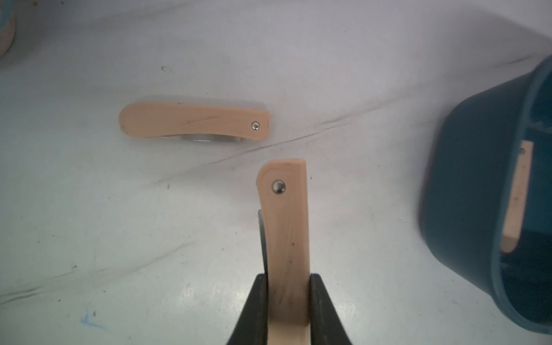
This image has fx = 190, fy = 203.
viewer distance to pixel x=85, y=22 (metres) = 0.124
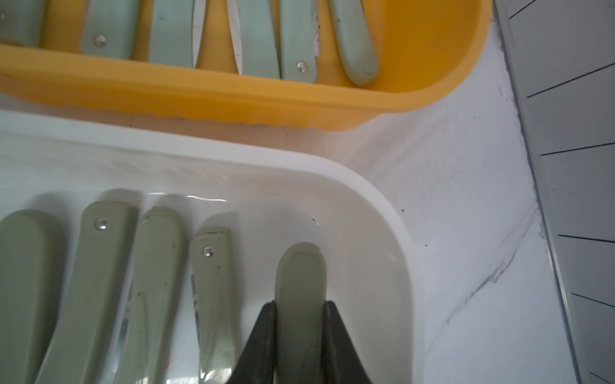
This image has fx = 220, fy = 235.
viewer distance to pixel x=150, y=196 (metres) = 0.117
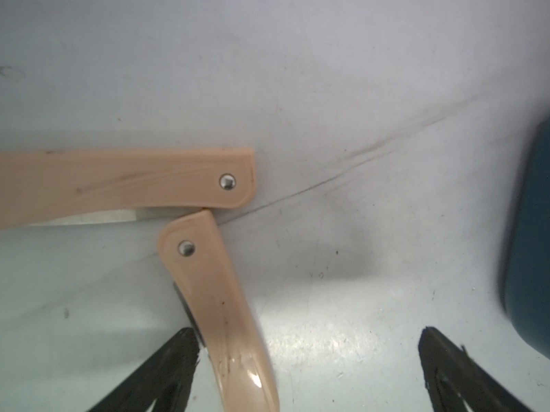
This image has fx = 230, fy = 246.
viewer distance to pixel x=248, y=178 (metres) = 0.088
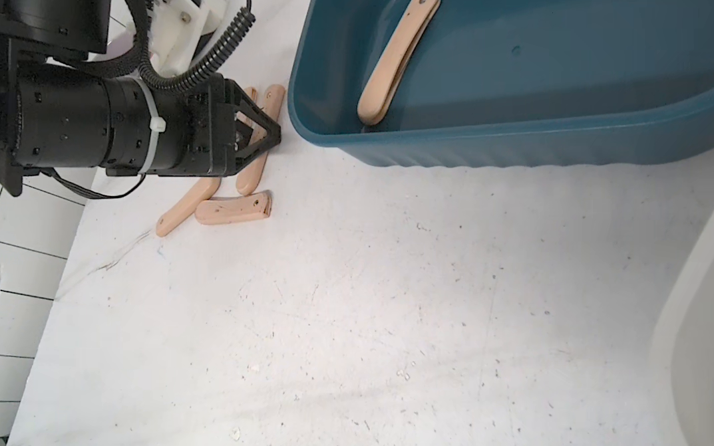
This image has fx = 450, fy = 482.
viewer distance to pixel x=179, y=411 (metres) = 0.369
